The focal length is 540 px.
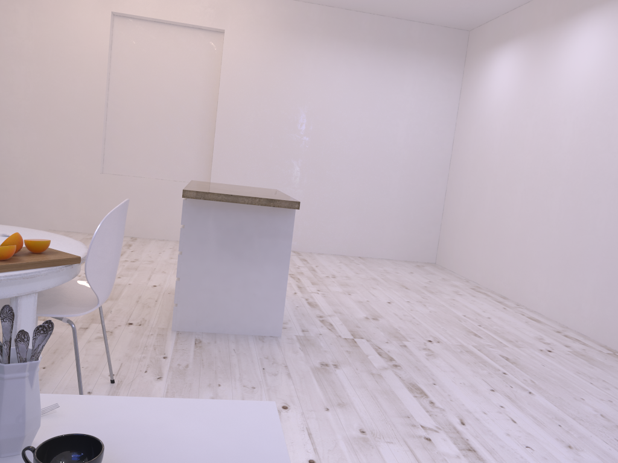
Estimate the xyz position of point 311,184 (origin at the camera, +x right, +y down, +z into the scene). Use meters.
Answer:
(0.03, -0.58, 6.51)

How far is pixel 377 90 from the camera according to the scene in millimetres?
6497

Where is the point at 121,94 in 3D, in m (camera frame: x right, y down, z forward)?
(-2.15, -1.57, 6.13)

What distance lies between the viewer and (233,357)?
284 centimetres

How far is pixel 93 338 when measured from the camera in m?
2.87

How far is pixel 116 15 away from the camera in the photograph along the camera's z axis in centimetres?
600

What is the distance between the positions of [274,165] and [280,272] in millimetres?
3370

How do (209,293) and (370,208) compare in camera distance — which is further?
(370,208)

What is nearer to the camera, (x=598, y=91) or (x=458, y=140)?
(x=598, y=91)

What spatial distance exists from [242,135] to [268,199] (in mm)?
3462

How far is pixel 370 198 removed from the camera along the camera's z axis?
6670 mm

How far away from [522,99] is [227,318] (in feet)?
12.5

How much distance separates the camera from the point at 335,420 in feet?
7.40

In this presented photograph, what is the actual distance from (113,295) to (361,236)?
3627 millimetres

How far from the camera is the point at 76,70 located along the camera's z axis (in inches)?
232

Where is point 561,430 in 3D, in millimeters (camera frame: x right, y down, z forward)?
(1140, 900, 2415)

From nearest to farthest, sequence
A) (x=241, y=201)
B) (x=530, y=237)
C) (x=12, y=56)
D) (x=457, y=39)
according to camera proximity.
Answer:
1. (x=241, y=201)
2. (x=530, y=237)
3. (x=12, y=56)
4. (x=457, y=39)

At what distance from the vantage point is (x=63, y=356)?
259cm

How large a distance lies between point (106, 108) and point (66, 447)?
6.00 metres

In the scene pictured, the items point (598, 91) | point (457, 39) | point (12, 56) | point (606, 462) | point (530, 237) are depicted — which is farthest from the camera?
point (457, 39)

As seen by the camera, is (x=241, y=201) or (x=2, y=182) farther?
(x=2, y=182)

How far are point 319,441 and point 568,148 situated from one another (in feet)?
11.9

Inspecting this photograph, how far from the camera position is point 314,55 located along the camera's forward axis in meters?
6.31
